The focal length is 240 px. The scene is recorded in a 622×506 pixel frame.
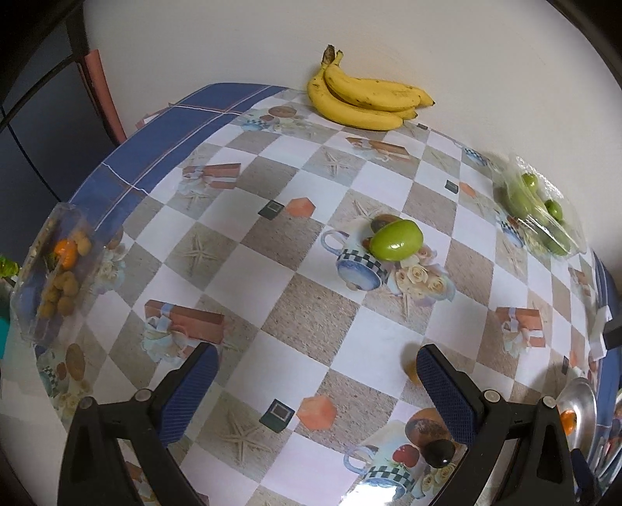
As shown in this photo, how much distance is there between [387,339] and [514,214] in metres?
0.293

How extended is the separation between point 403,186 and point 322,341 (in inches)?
8.31

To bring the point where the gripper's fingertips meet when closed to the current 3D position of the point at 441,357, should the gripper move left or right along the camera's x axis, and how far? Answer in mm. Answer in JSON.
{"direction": "right", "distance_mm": 57}

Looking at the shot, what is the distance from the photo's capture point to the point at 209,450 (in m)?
0.147

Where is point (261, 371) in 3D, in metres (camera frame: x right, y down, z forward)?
(-0.044, 0.080, 0.181)

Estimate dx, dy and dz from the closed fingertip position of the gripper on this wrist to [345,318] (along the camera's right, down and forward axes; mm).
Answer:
(26, 4, 73)

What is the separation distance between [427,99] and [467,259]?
0.294 meters

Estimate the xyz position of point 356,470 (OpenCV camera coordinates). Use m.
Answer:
(0.034, 0.161, 0.145)

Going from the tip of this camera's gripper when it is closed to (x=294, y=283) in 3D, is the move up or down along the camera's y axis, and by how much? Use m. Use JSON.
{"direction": "up", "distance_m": 0.026}

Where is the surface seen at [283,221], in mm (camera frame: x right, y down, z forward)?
(-33, -55, 245)

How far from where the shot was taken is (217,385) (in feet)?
0.569

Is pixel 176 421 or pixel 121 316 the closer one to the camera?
pixel 176 421

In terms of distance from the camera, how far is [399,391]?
17.6 cm

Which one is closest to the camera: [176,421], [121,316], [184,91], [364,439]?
[176,421]

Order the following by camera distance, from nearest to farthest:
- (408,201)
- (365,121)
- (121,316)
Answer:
(121,316)
(408,201)
(365,121)

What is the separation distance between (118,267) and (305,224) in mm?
233

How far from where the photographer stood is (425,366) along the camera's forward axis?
3.90 inches

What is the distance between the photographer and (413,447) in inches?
6.02

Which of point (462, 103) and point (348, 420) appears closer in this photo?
point (348, 420)

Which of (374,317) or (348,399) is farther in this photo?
(374,317)

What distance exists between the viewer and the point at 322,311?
20.6 centimetres

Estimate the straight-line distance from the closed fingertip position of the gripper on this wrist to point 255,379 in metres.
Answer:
0.085

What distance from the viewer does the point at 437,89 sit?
28.6cm

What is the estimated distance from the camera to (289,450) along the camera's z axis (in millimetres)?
153

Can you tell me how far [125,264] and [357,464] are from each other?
0.316m

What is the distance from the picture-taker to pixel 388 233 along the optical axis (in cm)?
20.5

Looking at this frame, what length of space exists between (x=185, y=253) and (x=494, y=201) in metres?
0.425
